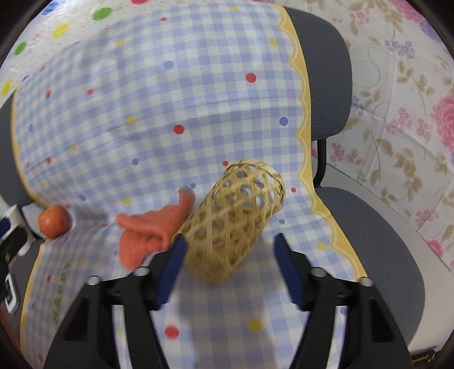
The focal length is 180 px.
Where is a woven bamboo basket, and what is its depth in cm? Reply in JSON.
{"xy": [223, 230], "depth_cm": 15.7}
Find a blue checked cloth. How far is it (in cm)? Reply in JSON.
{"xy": [139, 111], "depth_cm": 20.5}
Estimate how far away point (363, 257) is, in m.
0.174
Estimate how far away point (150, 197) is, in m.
0.288
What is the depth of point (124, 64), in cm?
16.7
